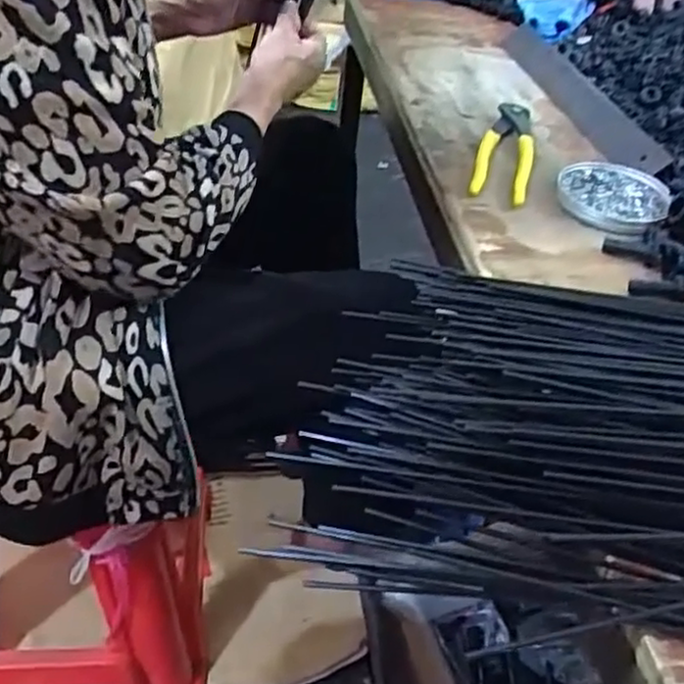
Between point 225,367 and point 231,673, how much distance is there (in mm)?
589

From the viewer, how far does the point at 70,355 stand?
0.561 meters

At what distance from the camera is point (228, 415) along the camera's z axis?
61.4 cm

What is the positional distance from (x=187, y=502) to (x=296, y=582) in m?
0.499

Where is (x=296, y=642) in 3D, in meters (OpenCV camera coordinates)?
(-0.064, 0.420, 1.020)

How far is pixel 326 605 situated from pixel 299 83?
0.712m

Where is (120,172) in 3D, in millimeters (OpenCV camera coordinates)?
(-150, -114, 494)

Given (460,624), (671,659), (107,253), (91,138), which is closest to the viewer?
(671,659)

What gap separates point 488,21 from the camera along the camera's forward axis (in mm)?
877

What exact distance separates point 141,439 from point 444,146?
1.181 ft

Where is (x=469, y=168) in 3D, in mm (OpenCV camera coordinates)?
(105, -143, 601)

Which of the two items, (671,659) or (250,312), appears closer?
(671,659)

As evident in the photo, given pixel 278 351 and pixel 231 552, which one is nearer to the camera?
pixel 278 351

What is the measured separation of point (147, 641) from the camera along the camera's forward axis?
0.873 m

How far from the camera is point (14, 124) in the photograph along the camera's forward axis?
44.2 cm

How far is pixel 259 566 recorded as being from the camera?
3.586 feet

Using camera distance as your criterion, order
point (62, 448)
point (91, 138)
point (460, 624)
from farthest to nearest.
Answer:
point (460, 624), point (62, 448), point (91, 138)

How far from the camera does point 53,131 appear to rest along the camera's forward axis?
0.454 metres

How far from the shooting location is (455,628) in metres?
0.875

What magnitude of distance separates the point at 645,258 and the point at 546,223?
7.9 centimetres

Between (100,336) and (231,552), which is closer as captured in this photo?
(100,336)

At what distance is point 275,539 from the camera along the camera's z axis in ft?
3.720

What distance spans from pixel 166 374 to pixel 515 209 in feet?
1.005
